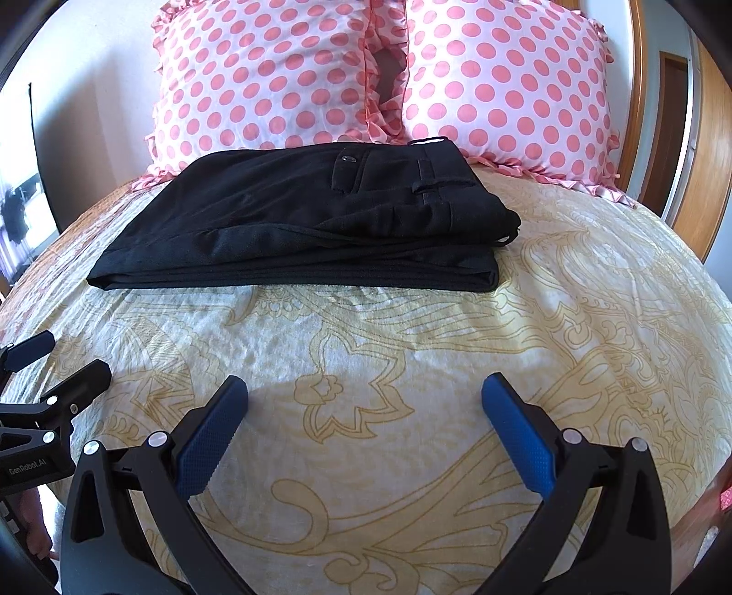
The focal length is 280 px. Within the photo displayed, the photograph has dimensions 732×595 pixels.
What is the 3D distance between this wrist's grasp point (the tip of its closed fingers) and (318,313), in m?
0.04

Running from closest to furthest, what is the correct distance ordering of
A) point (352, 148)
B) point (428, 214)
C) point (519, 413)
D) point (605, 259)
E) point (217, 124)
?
point (519, 413) < point (428, 214) < point (605, 259) < point (352, 148) < point (217, 124)

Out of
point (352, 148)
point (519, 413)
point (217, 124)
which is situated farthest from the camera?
point (217, 124)

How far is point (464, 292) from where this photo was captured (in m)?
0.16

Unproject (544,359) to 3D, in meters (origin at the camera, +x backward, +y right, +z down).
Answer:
(-0.121, 0.090, 0.031)

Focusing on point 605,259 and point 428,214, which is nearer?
point 428,214

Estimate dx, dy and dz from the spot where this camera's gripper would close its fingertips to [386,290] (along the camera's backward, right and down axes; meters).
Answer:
(-0.034, 0.011, -0.041)

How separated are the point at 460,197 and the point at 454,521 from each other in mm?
180

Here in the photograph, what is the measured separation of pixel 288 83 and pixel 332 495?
469 millimetres

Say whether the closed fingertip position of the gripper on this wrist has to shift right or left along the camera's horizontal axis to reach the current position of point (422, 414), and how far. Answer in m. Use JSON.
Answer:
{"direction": "right", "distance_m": 0.022}

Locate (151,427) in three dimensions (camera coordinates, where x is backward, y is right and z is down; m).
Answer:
(-0.092, -0.099, 0.059)

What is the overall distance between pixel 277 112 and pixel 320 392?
40.4 cm

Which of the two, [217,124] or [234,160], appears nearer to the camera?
[234,160]

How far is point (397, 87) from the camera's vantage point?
38.1 centimetres

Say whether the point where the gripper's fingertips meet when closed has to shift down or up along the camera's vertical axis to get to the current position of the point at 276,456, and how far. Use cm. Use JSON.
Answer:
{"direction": "down", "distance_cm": 2.5}

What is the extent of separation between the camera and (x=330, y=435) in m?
0.10

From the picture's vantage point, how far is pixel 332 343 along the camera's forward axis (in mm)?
135

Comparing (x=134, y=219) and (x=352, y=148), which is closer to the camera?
(x=134, y=219)

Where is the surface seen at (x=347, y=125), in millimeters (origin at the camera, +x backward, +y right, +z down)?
(-361, -27, -255)

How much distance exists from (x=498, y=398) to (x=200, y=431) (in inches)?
4.06

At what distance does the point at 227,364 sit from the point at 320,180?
0.16m

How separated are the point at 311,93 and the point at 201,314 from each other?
0.36 metres

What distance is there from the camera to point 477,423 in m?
0.10

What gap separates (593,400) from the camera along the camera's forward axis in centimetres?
9.9

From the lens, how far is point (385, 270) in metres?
0.16

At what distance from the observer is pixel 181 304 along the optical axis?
15.2 cm

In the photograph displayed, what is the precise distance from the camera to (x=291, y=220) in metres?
0.18
